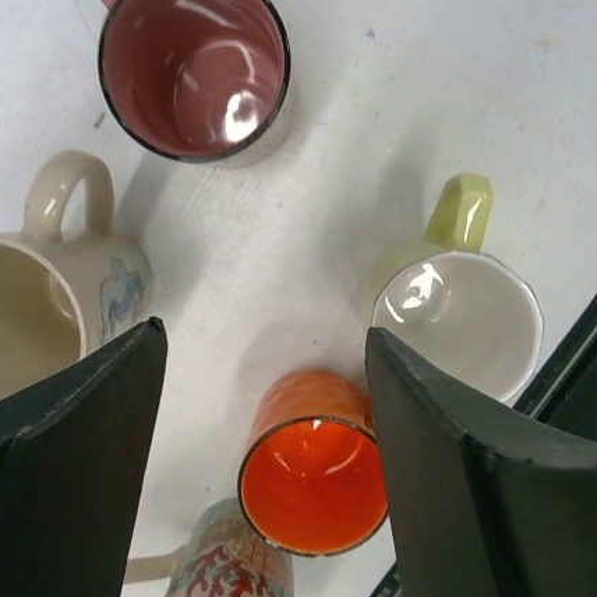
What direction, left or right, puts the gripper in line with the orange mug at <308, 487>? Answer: Should be right.
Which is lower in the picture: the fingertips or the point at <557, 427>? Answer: In the picture, the point at <557, 427> appears lower than the fingertips.
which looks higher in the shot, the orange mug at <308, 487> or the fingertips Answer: In the shot, the fingertips appear higher than the orange mug at <308, 487>.
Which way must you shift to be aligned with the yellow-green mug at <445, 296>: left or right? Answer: right
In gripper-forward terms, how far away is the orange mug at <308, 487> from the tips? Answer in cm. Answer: About 4.0 cm along the axis.
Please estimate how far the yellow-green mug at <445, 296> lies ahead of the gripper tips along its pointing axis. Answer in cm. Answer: About 14.2 cm.
